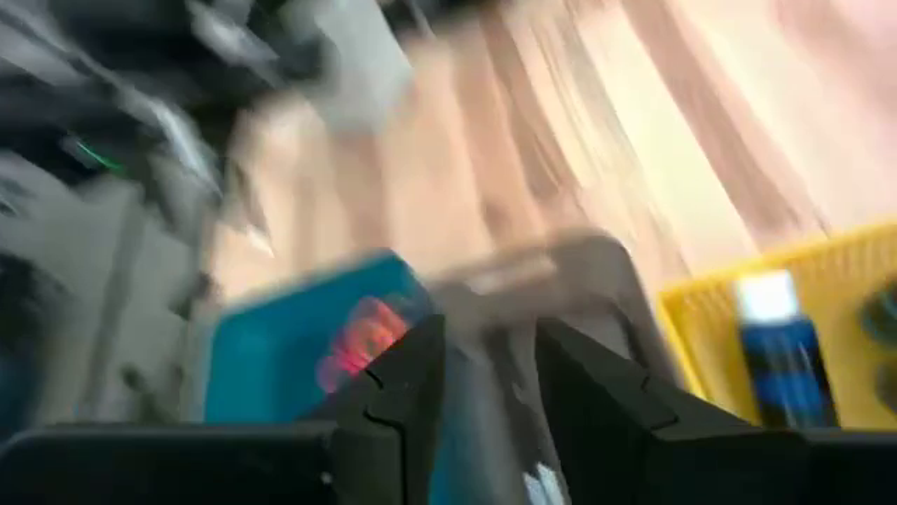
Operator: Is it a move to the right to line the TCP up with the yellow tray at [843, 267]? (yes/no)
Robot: yes
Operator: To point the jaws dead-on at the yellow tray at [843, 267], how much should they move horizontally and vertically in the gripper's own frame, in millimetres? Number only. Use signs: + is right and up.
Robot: (203, -36)
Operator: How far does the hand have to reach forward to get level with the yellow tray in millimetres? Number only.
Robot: 131
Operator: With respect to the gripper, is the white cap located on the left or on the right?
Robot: right
